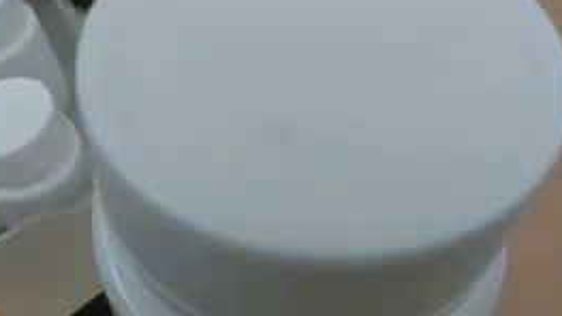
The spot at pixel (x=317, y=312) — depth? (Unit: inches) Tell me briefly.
It's roughly 2.1 inches from the lens.
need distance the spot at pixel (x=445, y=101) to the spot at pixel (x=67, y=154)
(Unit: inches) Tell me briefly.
About 7.7 inches, straight-line.
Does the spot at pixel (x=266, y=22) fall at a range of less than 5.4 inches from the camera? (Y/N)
Y.
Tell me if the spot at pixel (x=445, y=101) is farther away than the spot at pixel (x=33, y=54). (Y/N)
N.
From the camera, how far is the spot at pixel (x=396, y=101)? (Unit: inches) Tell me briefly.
I'd estimate 2.1 inches.
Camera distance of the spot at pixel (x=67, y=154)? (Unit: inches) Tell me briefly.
The spot at pixel (x=67, y=154) sits about 9.0 inches away.
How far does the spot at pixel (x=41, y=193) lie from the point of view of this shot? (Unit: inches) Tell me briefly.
8.8 inches, roughly.
